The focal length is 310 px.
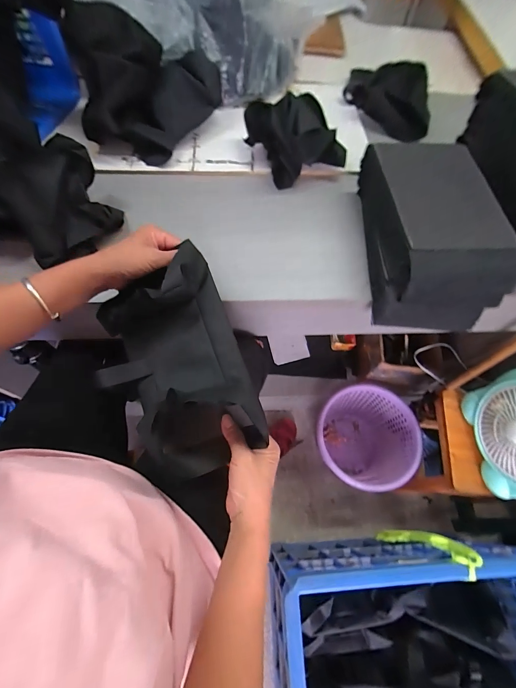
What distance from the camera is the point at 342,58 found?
807 mm

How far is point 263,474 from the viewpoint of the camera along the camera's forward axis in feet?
1.184

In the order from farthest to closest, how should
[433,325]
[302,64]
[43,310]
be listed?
[302,64]
[433,325]
[43,310]

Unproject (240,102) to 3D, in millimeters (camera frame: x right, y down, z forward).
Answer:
(-38, -520, 677)

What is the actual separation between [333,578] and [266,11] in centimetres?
113.3

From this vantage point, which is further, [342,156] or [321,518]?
[321,518]

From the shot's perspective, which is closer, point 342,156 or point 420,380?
point 342,156

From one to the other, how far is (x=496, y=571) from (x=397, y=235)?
60.8cm

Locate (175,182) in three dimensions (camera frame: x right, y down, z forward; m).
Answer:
(-0.155, -0.302, 0.588)

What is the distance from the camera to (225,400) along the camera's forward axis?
1.098ft

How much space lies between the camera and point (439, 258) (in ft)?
1.343

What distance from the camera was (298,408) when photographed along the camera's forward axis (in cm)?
115.1

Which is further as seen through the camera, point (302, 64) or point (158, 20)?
point (302, 64)

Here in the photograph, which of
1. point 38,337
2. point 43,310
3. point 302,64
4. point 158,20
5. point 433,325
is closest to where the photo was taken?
point 43,310

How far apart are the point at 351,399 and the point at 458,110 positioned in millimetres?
759

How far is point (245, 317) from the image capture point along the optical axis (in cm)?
52.7

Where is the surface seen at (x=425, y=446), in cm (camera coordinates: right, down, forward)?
(59.0, 36.1, 110.4)

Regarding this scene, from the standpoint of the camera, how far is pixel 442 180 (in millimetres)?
430

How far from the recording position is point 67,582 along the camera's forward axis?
186mm

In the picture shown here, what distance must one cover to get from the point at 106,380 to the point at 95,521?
0.565ft

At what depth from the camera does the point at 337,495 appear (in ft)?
3.371

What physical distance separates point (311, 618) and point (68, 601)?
2.442ft

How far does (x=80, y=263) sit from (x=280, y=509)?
0.973 m
